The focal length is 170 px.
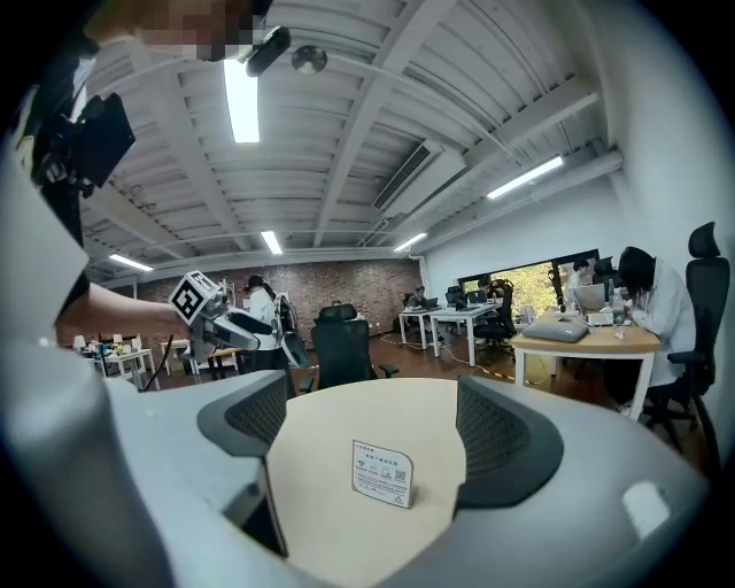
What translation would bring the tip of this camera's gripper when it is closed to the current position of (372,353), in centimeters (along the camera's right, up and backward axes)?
(5.2, -120.4, -335.9)

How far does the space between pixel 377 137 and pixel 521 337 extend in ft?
7.609

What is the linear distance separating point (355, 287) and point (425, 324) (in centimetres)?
210.7

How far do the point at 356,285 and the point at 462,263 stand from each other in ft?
9.571

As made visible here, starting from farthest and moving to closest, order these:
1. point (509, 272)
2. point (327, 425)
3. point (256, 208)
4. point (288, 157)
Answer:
point (509, 272)
point (256, 208)
point (288, 157)
point (327, 425)

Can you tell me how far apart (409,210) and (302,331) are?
3.586m

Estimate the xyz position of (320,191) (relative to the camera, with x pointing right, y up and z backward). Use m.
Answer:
(-0.780, 1.597, -2.453)

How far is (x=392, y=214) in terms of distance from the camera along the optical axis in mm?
2924

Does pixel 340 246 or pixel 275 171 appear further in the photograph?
pixel 340 246

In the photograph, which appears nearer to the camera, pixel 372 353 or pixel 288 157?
pixel 288 157

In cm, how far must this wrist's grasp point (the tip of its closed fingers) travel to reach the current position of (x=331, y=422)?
52.5

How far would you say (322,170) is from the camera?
2.001 m

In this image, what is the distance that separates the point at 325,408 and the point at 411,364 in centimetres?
233.0

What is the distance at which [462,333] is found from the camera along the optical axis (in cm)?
366.3

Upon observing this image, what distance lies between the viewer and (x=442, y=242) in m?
4.608

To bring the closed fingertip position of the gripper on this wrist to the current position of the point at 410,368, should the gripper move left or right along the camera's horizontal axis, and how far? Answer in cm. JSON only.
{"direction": "right", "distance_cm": 61.4}

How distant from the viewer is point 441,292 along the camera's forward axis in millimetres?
5081

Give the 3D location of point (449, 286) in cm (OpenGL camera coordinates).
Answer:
(229.0, 17.0, -476.2)

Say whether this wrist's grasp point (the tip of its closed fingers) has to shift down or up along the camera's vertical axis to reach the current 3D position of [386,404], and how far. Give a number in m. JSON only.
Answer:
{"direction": "down", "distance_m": 0.332}

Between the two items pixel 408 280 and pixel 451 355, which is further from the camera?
pixel 408 280

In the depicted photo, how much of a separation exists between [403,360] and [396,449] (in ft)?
8.778

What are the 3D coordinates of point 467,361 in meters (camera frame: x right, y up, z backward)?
(1.430, -1.011, -2.254)

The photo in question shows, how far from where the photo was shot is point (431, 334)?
393.9cm

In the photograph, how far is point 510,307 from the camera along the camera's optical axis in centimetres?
195.5

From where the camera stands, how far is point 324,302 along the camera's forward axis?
438.7 cm

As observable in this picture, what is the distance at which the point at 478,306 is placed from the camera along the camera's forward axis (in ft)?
8.077

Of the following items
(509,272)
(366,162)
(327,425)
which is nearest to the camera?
(327,425)
